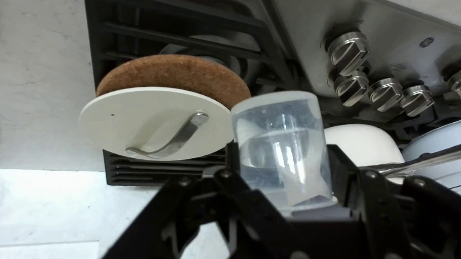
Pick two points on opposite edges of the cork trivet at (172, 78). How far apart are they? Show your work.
Physical span ≈ 14.3 cm
Opposite edges: (109, 72), (247, 86)
Apparent span = √((247 − 109)² + (86 − 72)²) = 139 px
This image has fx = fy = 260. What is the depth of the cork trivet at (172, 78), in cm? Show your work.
Depth = focal length × physical span / apparent span = 260 × 14.3 / 139 = 26.7 cm
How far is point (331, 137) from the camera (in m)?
0.405
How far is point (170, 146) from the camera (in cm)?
33.4
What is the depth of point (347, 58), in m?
0.293
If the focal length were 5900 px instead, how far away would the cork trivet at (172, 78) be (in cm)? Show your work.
Depth = focal length × physical span / apparent span = 5900 × 14.3 / 139 = 607.0 cm
